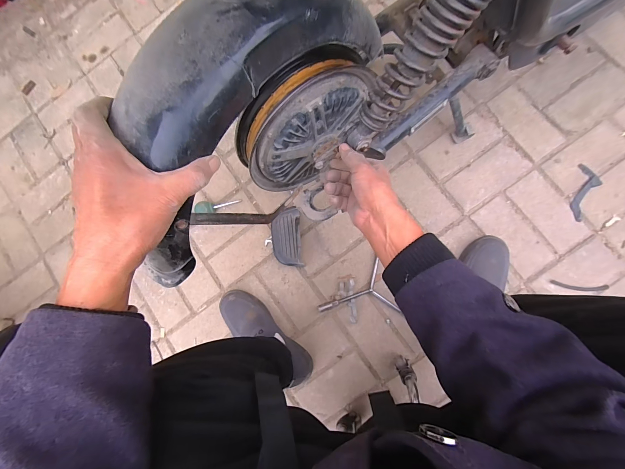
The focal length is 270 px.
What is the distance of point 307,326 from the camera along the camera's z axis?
68.8cm

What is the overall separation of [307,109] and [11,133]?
1.095 metres

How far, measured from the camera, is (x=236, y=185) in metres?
0.748

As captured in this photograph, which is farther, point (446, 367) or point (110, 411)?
point (446, 367)

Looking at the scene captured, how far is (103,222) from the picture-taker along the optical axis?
20.2 cm

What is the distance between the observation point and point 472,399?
0.255 m

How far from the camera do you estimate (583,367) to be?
20.9 cm

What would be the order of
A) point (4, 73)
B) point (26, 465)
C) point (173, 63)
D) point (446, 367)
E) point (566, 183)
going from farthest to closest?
point (4, 73), point (566, 183), point (446, 367), point (173, 63), point (26, 465)

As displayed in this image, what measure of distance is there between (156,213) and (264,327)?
47.6cm

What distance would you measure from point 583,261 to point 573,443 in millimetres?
632

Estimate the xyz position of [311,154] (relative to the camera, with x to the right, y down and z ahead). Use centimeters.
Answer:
(-0.2, -13.8, 46.8)

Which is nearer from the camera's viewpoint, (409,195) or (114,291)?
(114,291)

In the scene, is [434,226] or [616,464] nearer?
[616,464]

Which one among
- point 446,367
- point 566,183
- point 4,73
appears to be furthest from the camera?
point 4,73

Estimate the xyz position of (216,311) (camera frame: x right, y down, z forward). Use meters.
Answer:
(-0.254, 0.204, 0.723)

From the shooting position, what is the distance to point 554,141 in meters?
0.657

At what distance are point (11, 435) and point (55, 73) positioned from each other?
117.0 centimetres

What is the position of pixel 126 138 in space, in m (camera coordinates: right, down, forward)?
(-0.156, -0.081, 0.228)

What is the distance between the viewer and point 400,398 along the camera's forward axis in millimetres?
638

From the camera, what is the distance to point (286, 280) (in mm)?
705

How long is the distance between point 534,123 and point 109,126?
2.814 feet

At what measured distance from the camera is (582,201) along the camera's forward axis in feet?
2.092

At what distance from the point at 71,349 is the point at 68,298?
35 millimetres
